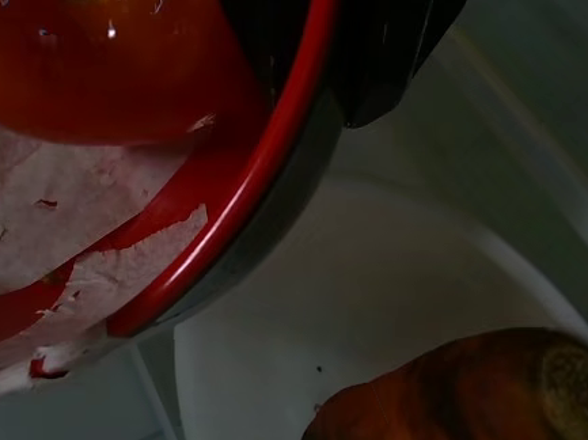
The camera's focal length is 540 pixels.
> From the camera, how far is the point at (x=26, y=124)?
9.6 cm
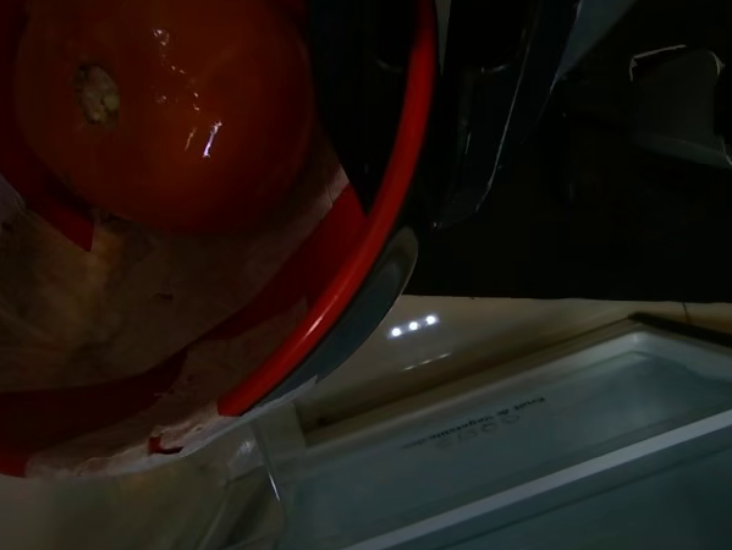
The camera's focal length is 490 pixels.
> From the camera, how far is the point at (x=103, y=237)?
13.9 cm
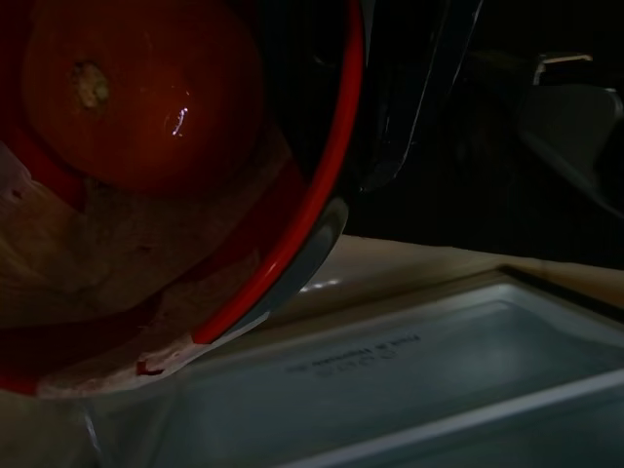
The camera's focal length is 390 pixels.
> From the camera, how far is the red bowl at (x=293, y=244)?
6.1 cm
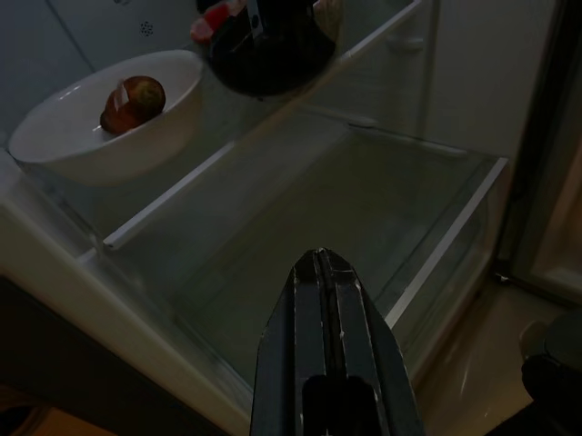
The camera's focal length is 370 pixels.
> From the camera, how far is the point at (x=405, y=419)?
6.2 cm
